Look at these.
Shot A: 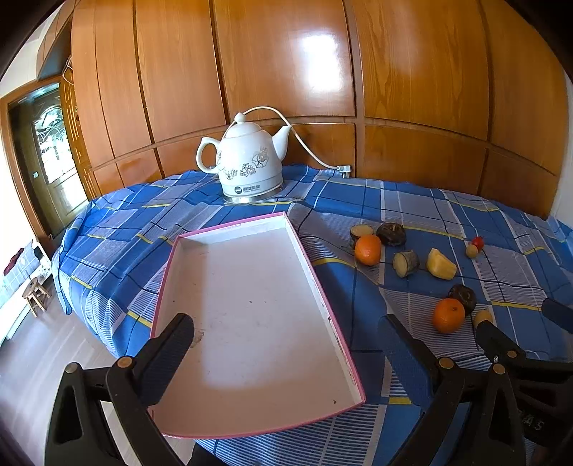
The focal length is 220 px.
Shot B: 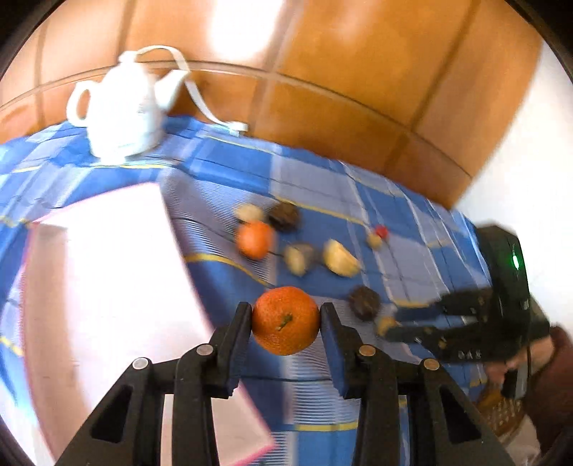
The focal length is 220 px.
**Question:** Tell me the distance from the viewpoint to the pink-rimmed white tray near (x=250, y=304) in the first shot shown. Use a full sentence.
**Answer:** In camera coordinates, the pink-rimmed white tray near (x=250, y=304) in the first shot shown has a depth of 251 mm.

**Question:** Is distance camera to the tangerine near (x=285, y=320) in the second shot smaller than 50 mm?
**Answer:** nope

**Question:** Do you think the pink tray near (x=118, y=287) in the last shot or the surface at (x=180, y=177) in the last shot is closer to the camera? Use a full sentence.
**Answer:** Of the surface at (x=180, y=177) in the last shot and the pink tray near (x=118, y=287) in the last shot, the one nearer the lens is the pink tray near (x=118, y=287) in the last shot.

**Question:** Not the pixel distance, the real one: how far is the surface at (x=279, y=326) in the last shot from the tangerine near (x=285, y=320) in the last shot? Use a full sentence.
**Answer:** Between the surface at (x=279, y=326) in the last shot and the tangerine near (x=285, y=320) in the last shot, the distance is 4 mm.

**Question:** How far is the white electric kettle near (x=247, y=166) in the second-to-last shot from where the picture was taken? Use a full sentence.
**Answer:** Looking through the camera, the white electric kettle near (x=247, y=166) in the second-to-last shot is about 429 mm away.

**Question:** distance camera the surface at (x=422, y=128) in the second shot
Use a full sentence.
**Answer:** Judging by eye, the surface at (x=422, y=128) in the second shot is 445 mm from the camera.

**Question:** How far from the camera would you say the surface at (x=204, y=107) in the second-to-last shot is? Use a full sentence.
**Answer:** The estimated depth of the surface at (x=204, y=107) in the second-to-last shot from the camera is 564 mm.

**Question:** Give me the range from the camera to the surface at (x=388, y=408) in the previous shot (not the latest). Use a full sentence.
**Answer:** The surface at (x=388, y=408) in the previous shot (not the latest) appears at a camera distance of 140 mm.

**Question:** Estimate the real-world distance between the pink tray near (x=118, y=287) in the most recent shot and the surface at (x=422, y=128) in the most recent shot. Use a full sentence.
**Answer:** Taking depth into account, the pink tray near (x=118, y=287) in the most recent shot and the surface at (x=422, y=128) in the most recent shot are 708 mm apart.

